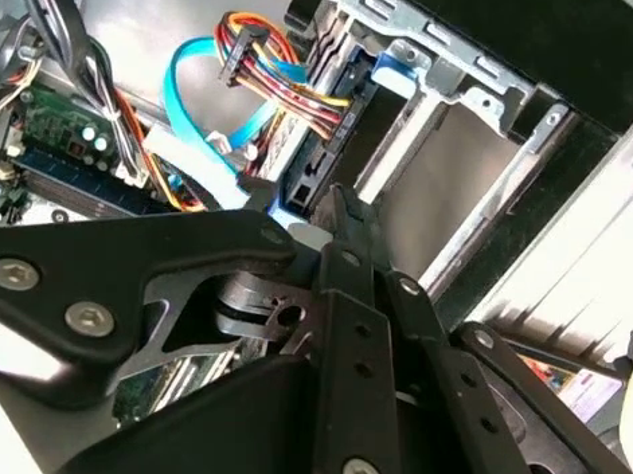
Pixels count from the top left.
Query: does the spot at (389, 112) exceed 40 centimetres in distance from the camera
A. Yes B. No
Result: B
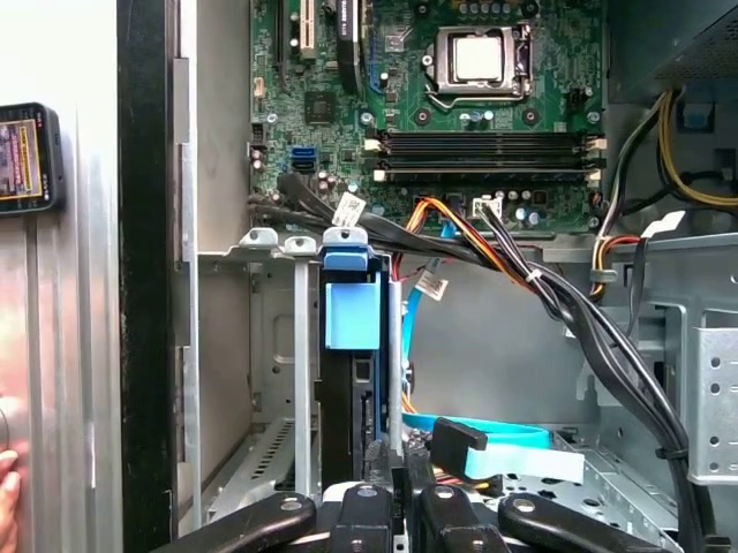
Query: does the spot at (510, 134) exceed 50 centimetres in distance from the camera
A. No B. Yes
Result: A
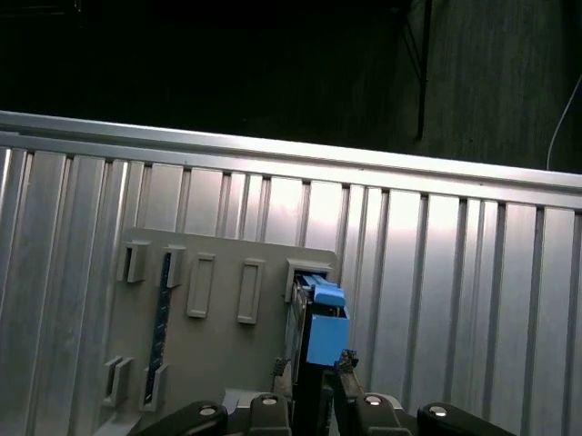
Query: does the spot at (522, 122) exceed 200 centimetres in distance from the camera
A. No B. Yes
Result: A
